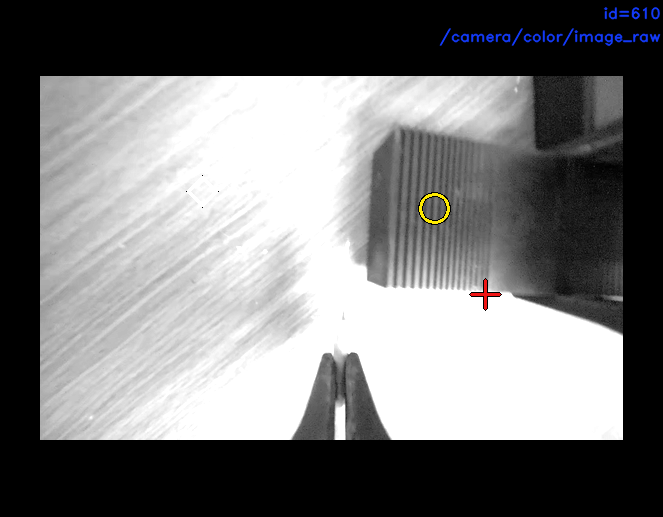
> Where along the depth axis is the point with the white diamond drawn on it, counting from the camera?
Roughly 103mm.
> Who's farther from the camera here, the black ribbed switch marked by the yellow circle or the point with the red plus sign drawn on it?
The point with the red plus sign drawn on it.
